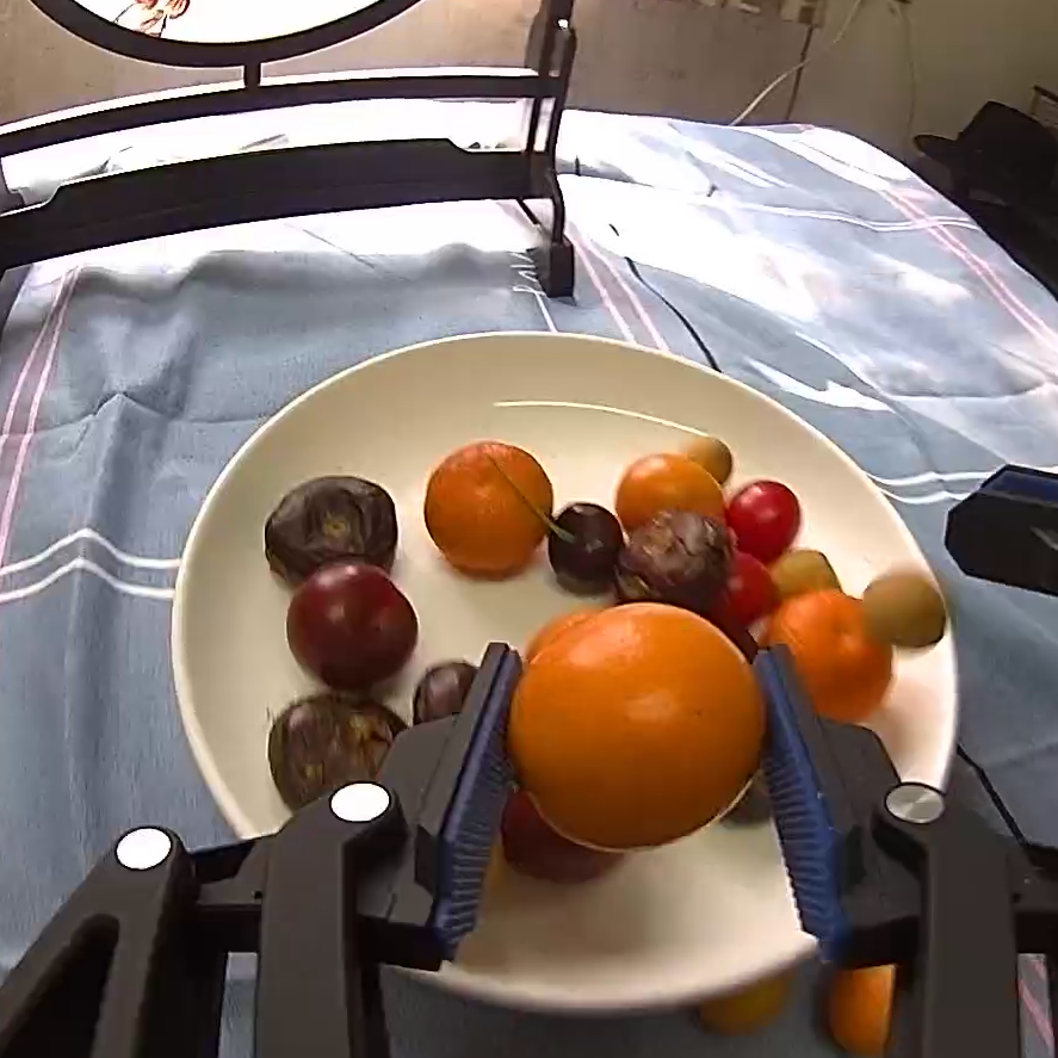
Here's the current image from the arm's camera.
Q: The large orange near (639,710) doesn't move. Which direction in the frame, up or down, does the tomato near (765,515) have to travel to reach it?
A: down
Q: With the gripper camera view in mind, would the large orange near (639,710) be wider than 20 millimeters? Return a boolean.
A: true
Q: Would carrying the tomato near (765,515) to the white plate near (692,920) move it farther from the camera or closer to the camera?
A: closer
Q: Would the small orange near (487,500) turn out too wide for fingers spreading to 20 millimeters? Return a boolean.
A: true
